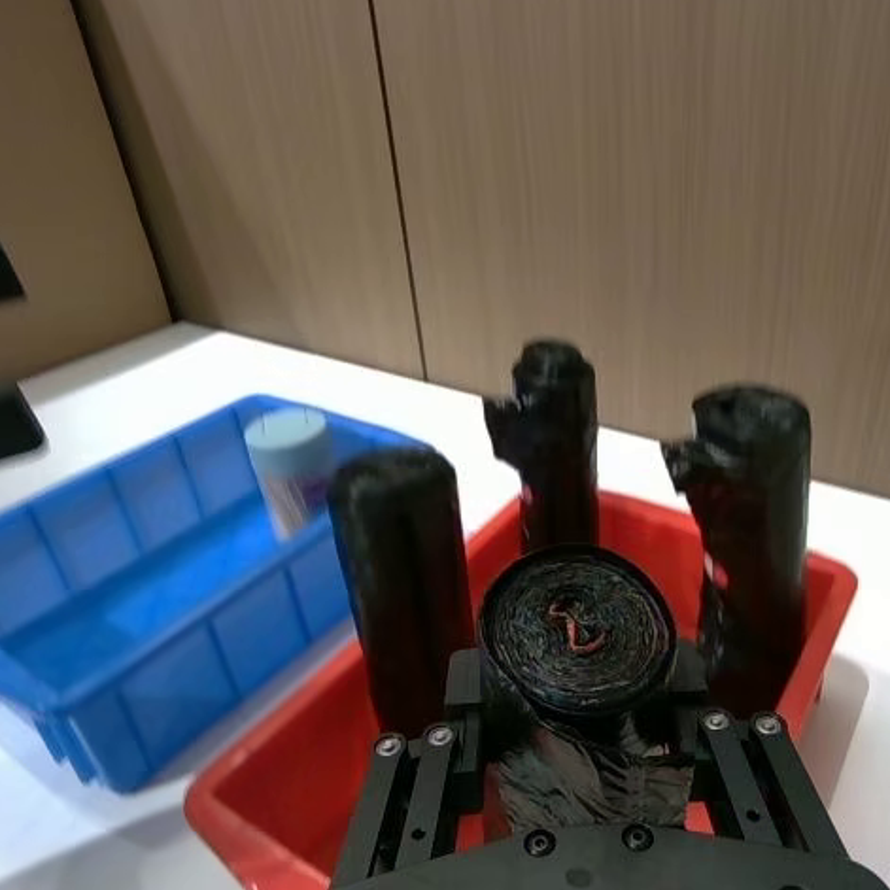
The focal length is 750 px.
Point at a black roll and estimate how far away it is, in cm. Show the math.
Pixel: (577, 711)
Opposite edges: (484, 693), (667, 681)
Span in the image = √((667 − 484)² + (693 − 681)²) = 183 px
Actual span ≈ 3.4 cm
Distance = focal length × actual span ÷ span in the image = 750 × 3.4 ÷ 183 = 13.9 cm
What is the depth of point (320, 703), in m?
0.295
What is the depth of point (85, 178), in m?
0.771
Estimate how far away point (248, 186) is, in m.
0.727
